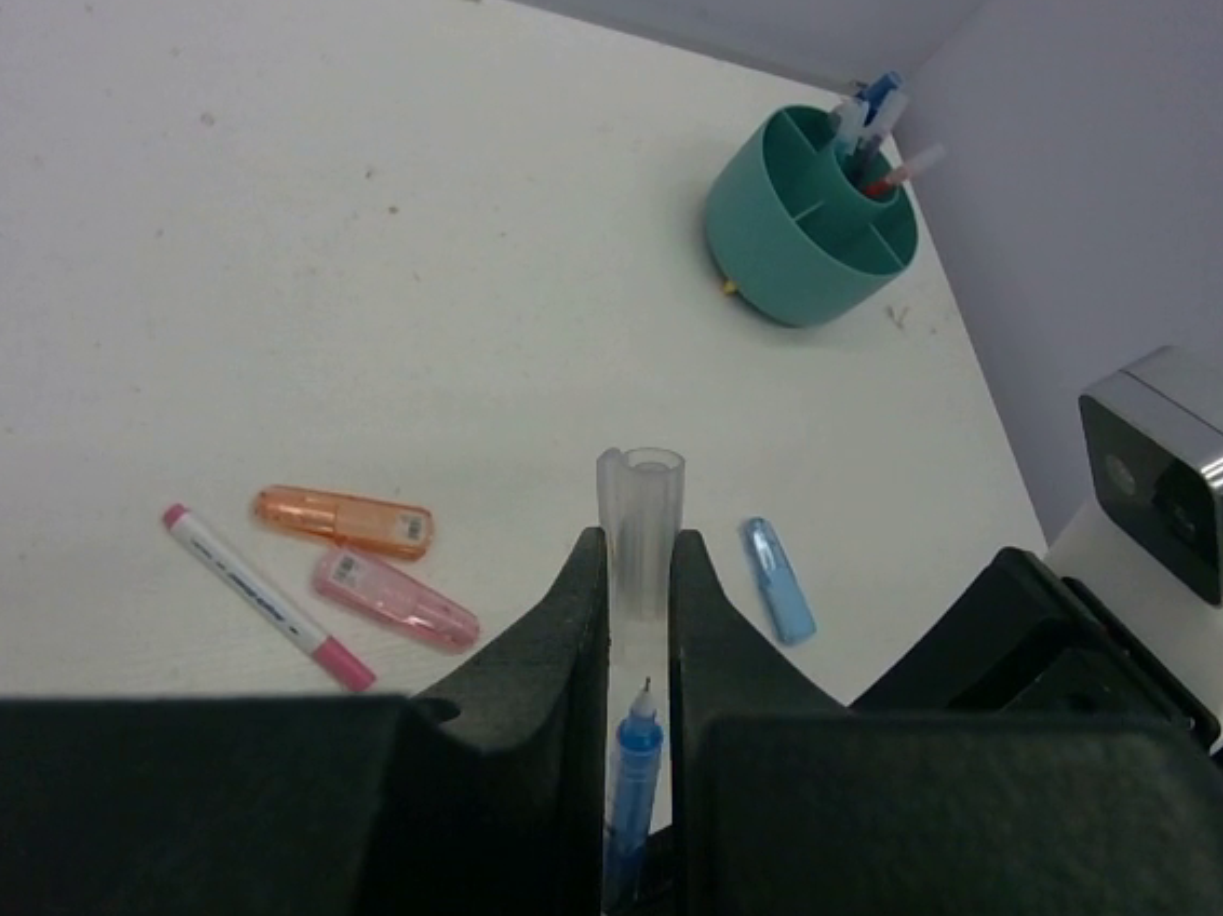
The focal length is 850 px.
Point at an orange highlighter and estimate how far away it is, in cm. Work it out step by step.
Location: (342, 519)
Endpoints: (251, 505), (430, 537)
Apparent size = sqrt((430 - 251)**2 + (537 - 505)**2) = 182 px
Real size ~ 8.5 cm
Depth = focal length * real size / apparent size = 850 * 8.5 / 182 = 39.7 cm
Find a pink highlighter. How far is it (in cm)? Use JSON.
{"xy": [396, 597], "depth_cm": 41.7}
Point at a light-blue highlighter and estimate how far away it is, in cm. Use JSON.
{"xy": [776, 580], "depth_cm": 55.2}
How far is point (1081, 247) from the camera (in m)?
0.766
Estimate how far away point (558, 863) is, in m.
0.078
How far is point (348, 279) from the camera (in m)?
0.482
